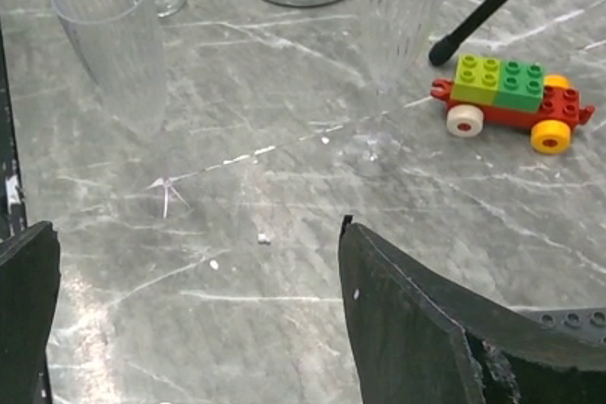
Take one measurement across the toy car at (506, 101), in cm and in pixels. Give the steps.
True size ≈ 12.0 cm
Endpoints: (433, 87), (589, 118)
Size in the image = sqrt((589 - 433)^2 + (118 - 87)^2) = 159 px
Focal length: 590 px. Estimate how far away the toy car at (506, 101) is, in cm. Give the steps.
Distance = focal length * true size / size in the image = 590 * 12.0 / 159 = 44.5 cm
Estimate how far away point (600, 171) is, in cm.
45.1
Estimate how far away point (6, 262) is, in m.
0.115
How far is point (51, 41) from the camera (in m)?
0.599
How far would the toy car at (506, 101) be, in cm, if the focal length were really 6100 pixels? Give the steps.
Distance = focal length * true size / size in the image = 6100 * 12.0 / 159 = 460.4 cm
